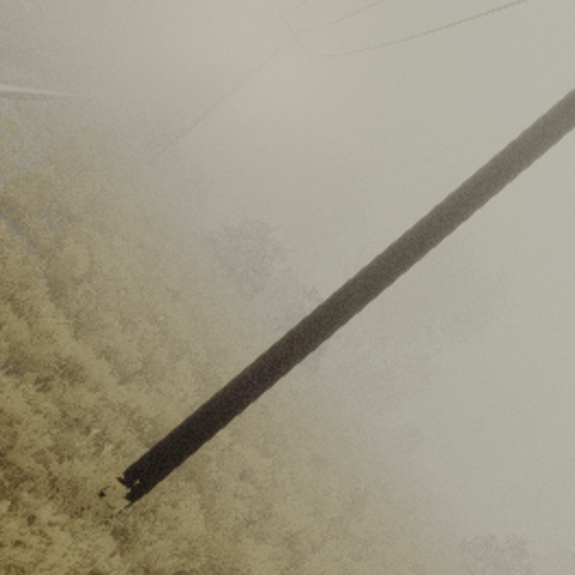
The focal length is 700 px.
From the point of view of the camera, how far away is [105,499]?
5.95m

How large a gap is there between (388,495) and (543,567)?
20065mm

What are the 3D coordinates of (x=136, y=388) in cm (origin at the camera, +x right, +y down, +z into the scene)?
(-206, 146, 965)

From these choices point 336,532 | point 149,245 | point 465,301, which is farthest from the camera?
point 465,301

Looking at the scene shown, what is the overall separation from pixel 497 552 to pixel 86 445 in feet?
78.3

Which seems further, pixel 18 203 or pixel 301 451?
pixel 301 451

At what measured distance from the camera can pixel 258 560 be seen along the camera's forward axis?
7.29m

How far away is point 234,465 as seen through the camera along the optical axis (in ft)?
33.3

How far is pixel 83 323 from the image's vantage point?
31.9 feet

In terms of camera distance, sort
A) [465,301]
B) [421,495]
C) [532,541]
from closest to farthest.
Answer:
[421,495] < [465,301] < [532,541]

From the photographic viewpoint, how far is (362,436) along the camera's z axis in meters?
30.1

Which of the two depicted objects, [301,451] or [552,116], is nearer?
[552,116]

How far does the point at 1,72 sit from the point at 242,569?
63.3 ft

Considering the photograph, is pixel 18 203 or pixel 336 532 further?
pixel 336 532

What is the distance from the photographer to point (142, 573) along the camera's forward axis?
19.0ft

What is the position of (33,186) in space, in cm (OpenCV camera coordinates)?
(-405, -149, 1207)

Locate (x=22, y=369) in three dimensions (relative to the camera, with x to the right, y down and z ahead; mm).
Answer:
(-2757, 916, 7474)

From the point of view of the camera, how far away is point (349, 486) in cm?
1785

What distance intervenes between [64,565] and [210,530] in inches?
130

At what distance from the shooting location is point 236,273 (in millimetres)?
32588

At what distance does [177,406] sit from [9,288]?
348 cm
